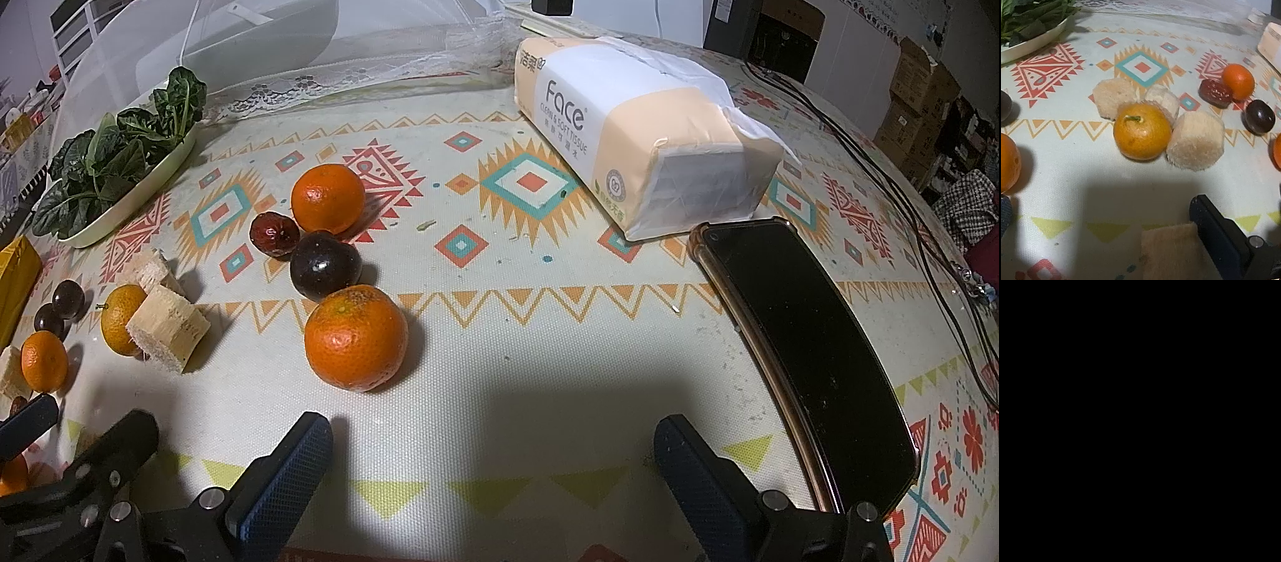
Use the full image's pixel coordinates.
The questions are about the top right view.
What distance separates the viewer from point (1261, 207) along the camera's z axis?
127 mm

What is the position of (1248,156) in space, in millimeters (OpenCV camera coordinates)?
(86, 13, 151)

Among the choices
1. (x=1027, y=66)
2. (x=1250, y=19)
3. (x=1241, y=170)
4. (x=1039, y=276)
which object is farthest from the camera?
(x=1250, y=19)

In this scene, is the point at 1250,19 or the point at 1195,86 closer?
the point at 1195,86

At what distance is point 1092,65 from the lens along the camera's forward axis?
18.4cm

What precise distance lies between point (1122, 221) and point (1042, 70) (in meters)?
0.15

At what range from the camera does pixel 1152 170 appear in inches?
5.18

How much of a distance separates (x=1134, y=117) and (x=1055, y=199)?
0.07 metres

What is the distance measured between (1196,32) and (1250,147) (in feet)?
0.62

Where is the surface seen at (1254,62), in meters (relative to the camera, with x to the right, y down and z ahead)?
(0.163, -0.103, 0.247)

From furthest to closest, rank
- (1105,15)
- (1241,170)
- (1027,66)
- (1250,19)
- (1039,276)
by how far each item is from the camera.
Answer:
(1250,19) → (1105,15) → (1027,66) → (1241,170) → (1039,276)

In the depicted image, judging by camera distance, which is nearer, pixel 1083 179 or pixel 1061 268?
pixel 1061 268

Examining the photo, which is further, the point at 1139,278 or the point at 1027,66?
the point at 1027,66

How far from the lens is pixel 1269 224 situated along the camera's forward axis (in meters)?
0.12

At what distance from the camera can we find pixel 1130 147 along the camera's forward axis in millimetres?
116

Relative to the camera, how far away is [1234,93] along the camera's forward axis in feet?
0.57

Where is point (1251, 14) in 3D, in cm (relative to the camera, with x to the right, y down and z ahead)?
(26.1, -26.8, 36.0)

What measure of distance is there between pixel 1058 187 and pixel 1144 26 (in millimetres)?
229

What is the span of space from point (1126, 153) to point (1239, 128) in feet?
0.34

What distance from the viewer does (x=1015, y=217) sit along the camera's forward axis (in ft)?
0.32

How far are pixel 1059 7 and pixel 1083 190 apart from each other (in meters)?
0.17

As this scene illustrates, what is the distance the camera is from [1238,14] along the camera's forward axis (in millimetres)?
254

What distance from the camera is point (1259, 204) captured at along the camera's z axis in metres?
0.13
